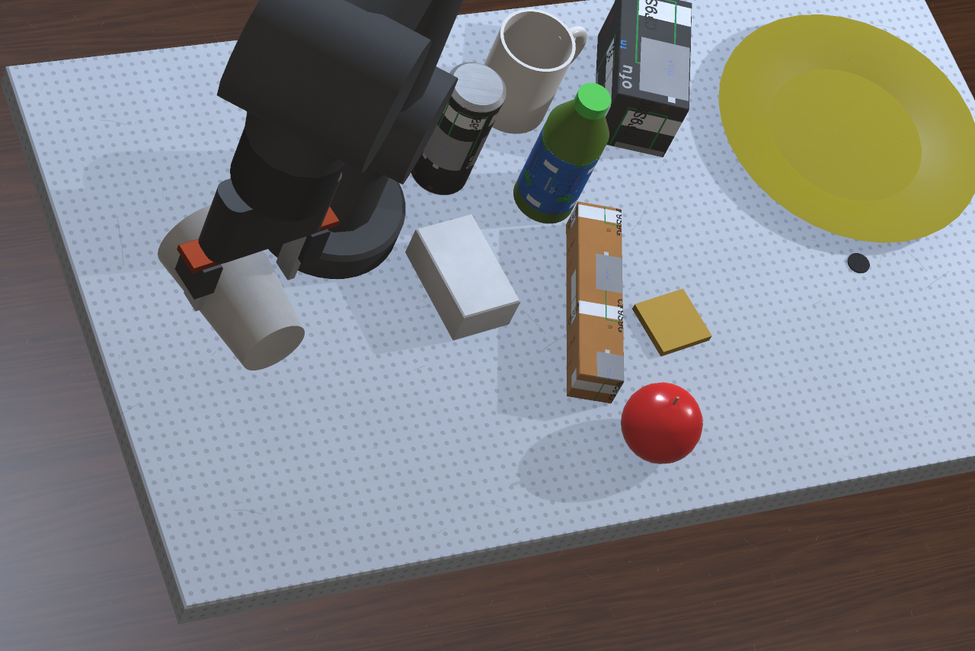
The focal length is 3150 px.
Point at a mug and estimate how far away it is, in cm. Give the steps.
Pixel: (532, 65)
Edge pixels: (499, 130), (552, 14)
Size in pixels = sqrt((552 - 499)^2 + (130 - 14)^2) = 128 px
Real size ≈ 11.6 cm
Depth = focal length * real size / size in pixels = 3150 * 11.6 / 128 = 285.5 cm
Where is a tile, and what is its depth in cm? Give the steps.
Pixel: (672, 322)
Edge pixels: (656, 297), (686, 347)
Size in pixels = sqrt((686 - 656)^2 + (347 - 297)^2) = 58 px
Real size ≈ 5.3 cm
Depth = focal length * real size / size in pixels = 3150 * 5.3 / 58 = 287.8 cm
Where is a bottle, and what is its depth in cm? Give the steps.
Pixel: (564, 156)
Edge pixels: (537, 138), (594, 166)
Size in pixels = sqrt((594 - 537)^2 + (166 - 138)^2) = 64 px
Real size ≈ 5.5 cm
Depth = focal length * real size / size in pixels = 3150 * 5.5 / 64 = 270.7 cm
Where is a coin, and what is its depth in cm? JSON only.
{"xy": [858, 263], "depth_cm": 289.4}
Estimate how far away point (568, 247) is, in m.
2.803
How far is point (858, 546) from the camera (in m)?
3.846
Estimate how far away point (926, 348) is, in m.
2.865
